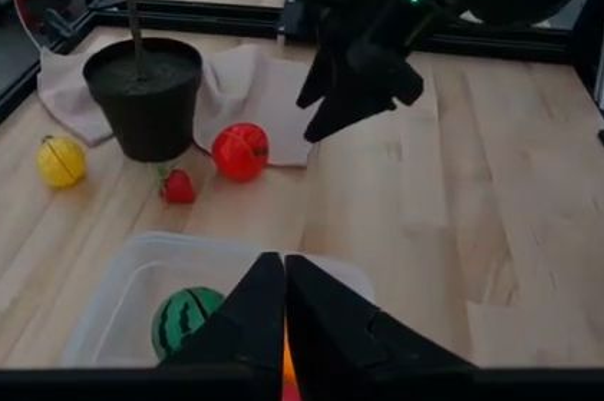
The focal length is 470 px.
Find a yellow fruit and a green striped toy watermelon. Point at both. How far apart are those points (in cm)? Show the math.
Yellow fruit: at (60, 155), depth ≈ 46.6 cm
Green striped toy watermelon: at (182, 312), depth ≈ 31.3 cm
Gap across the image ≈ 18.7 cm
Depth gap = 46.6 - 31.3 = 15.3 cm
Total distance = √(gap across the image² + depth gap²) = √(18.7² + 15.3²) = 24.2 cm
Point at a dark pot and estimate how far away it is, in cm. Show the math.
Location: (147, 108)
Edge pixels: (95, 99), (195, 99)
Size in pixels = 195 - 95 = 100 px
Actual size ≈ 9.9 cm
Depth = focal length · actual size / size in pixels = 470 · 9.9 / 100 = 46.5 cm
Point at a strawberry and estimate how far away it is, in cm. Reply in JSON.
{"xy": [178, 194], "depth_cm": 45.9}
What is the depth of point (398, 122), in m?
0.562
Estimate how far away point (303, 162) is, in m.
0.503
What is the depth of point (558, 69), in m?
0.646
